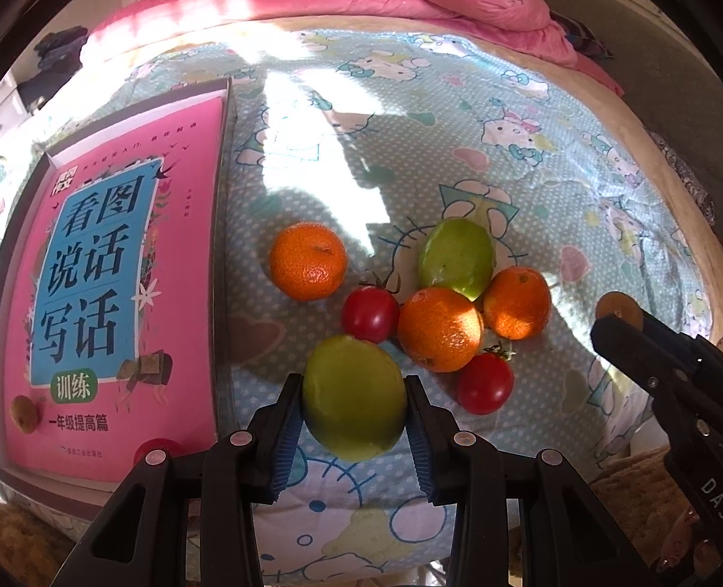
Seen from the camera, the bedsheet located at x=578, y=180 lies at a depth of 23.2 centimetres.
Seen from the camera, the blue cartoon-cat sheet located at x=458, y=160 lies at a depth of 21.3 centimetres.
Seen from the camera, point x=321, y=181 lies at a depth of 18.4 centimetres.
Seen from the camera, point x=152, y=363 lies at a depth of 11.9 centimetres.
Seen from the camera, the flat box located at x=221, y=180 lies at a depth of 15.2 centimetres.
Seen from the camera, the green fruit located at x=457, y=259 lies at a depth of 14.5 centimetres.
